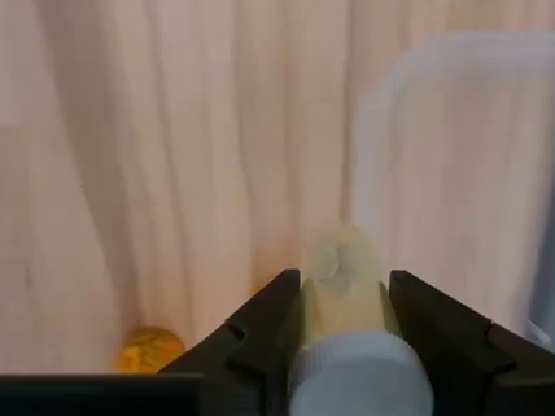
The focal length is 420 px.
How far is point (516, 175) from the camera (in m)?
0.253
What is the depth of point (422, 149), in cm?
24.1
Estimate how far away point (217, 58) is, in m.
0.216
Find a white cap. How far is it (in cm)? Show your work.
Pixel: (359, 386)
Edge pixels: (291, 387), (429, 387)
Size in pixels = 429 − 291 = 138 px
True size ≈ 2.6 cm
Distance = focal length × true size / size in pixels = 420 × 2.6 / 138 = 7.9 cm
